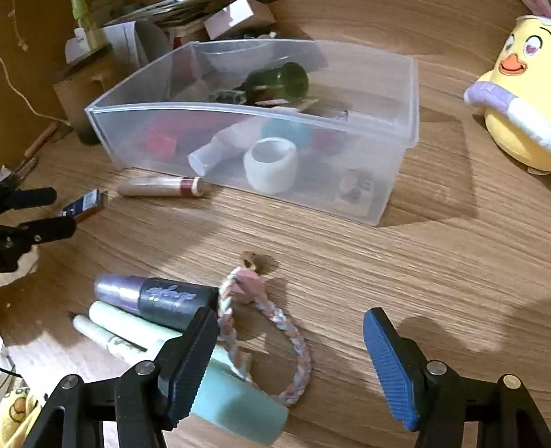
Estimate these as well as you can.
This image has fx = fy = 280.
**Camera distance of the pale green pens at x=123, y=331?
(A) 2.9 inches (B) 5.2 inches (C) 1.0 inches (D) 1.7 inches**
B

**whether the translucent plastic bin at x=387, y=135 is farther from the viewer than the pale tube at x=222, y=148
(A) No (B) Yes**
A

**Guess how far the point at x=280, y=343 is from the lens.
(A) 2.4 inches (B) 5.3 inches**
B

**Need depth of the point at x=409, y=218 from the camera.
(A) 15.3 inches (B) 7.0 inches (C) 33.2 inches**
B

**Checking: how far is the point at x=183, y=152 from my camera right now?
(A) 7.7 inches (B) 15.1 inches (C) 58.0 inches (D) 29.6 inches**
A

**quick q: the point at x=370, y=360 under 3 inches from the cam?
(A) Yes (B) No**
B

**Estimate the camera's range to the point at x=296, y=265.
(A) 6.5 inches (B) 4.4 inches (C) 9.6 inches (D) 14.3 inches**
A

